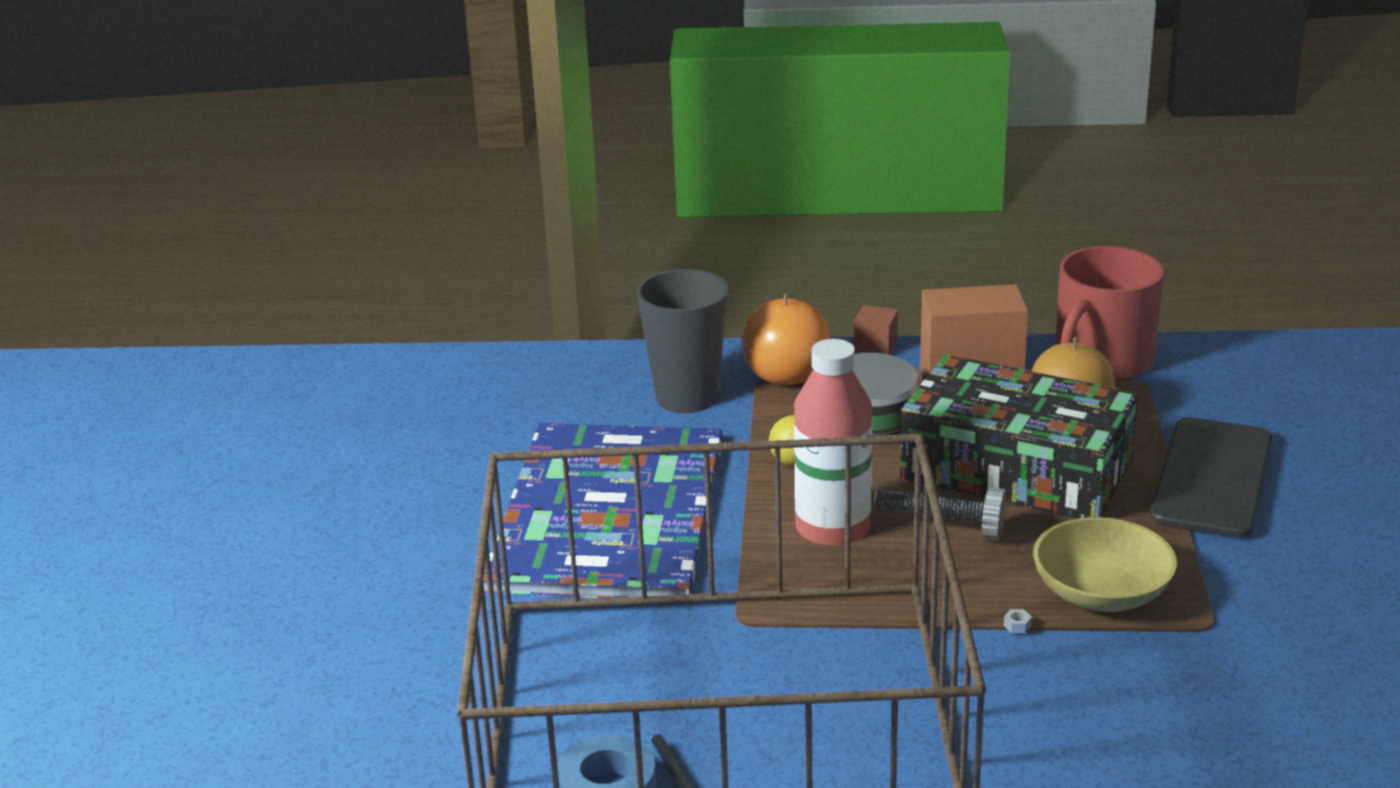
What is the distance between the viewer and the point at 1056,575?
4.492 feet

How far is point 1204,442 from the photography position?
1514mm

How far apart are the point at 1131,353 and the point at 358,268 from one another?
7.202 feet

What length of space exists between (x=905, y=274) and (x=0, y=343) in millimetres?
1596

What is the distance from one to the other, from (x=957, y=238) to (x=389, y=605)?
7.709ft

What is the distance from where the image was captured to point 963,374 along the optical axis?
4.953 feet

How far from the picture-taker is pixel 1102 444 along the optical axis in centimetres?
141.3

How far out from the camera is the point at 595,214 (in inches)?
114.97

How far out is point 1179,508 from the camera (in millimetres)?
1435

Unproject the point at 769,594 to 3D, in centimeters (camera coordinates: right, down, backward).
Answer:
(4.9, 14.2, -136.4)

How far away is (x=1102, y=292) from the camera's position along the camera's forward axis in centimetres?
158.4

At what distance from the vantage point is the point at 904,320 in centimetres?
330.8

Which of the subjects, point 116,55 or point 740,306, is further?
point 116,55

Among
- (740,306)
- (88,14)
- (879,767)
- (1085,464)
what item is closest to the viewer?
(879,767)

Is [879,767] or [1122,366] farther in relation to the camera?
[1122,366]

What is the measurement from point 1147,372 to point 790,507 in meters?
0.368

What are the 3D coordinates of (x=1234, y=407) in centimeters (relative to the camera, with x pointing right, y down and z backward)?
(43.9, 1.1, -158.1)
